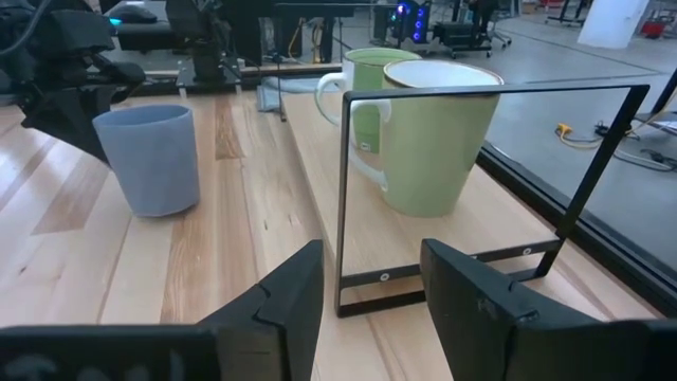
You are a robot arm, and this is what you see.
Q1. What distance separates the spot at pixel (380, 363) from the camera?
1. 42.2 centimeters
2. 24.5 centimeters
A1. 2

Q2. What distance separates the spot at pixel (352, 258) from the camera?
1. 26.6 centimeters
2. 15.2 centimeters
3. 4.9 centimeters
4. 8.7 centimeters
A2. 1

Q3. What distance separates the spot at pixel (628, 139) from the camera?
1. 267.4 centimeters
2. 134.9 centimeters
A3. 1

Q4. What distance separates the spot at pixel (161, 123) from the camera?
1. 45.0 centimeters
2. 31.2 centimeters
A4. 2

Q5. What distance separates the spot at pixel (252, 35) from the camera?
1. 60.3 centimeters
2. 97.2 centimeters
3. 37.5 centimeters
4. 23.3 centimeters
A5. 2

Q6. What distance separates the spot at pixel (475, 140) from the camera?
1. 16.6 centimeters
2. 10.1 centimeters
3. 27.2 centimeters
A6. 3

